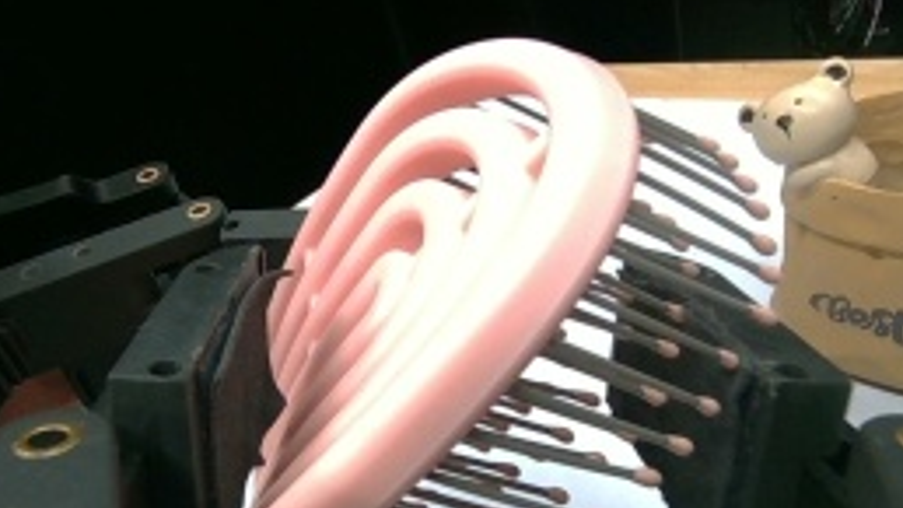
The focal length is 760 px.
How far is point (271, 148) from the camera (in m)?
1.317
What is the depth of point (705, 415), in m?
0.078
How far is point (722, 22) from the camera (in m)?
1.416
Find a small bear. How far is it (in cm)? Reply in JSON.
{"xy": [799, 120], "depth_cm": 21.9}
